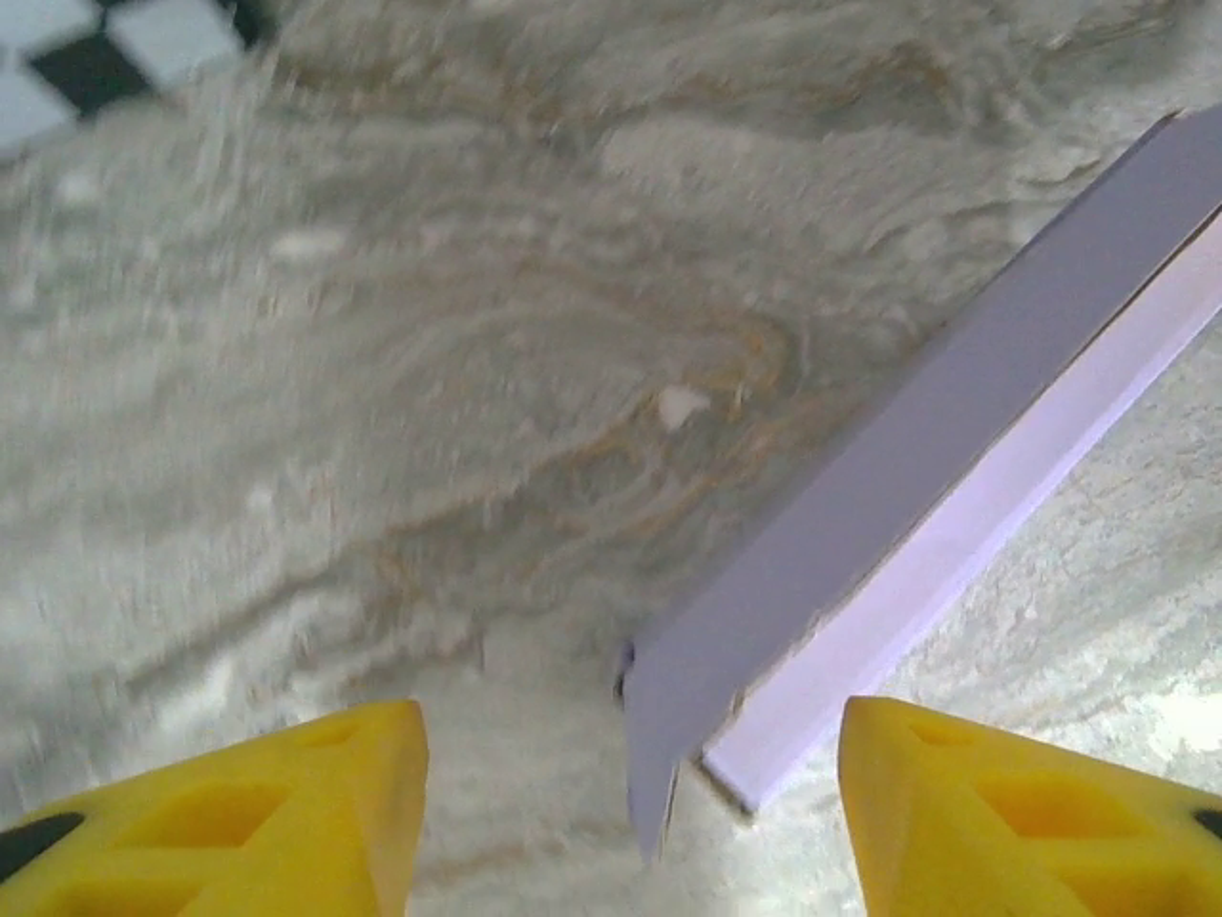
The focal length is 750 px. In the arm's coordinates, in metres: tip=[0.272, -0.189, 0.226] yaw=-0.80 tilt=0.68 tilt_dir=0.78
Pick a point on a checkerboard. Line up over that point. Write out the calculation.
Checkerboard: at (73, 56)
Where the gripper would land: (634, 670)
Gap right in the image ≈ -0.236 m
Gap up in the image ≈ 0.252 m
Image right, in the arm's axes = (cos(yaw), sin(yaw)) = (cos(-0.80), sin(-0.80)) = (0.697, -0.717)
Image up, in the arm's axes = (-sin(yaw), cos(yaw)) = (0.717, 0.697)
Move = gap right × image right + gap up × image up = -0.236 × (0.697, -0.717) + 0.252 × (0.717, 0.697) = (0.016, 0.345) m
Target = tip + move = (0.272, -0.189) + (0.016, 0.345) = (0.288, 0.156) m
Distance to move = √(0.016² + 0.345²) = 0.345 m
Lined up before the move (within 0.02 m)? 0.345 ≥ 0.02, so no
